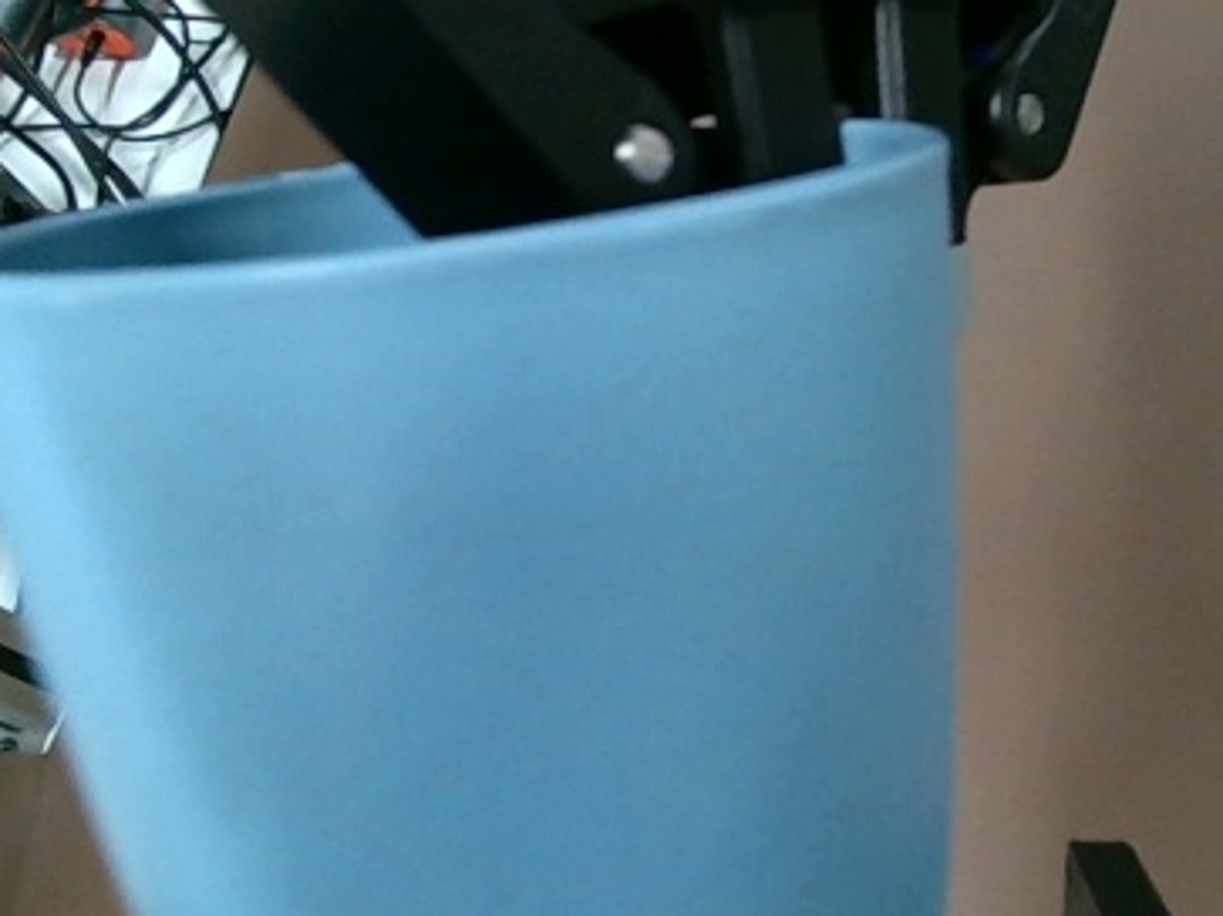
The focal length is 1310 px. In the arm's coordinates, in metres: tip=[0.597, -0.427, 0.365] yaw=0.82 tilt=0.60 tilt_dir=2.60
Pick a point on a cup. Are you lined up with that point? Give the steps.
Cup: at (490, 658)
Where the gripper would land if lowered straight down: (686, 864)
Offset right in the picture ≈ 0.003 m
Offset up in the picture ≈ 0.004 m
Picture right, in the arm's axes = (cos(yaw), sin(yaw)) = (cos(0.82), sin(0.82)) = (0.682, 0.731)
Picture up, in the arm's axes = (-sin(yaw), cos(yaw)) = (-0.731, 0.682)
Move = offset right · picture right + offset up · picture up = 0.003 · (0.682, 0.731) + 0.004 · (-0.731, 0.682) = (-0.001, 0.005) m
New position = tip + move = (0.597, -0.427) + (-0.001, 0.005) = (0.596, -0.422) m
Distance to move = √((-0.001)² + 0.005²) = 0.005 m
Lined up (within 0.02 m)? 0.005 < 0.02, so yes
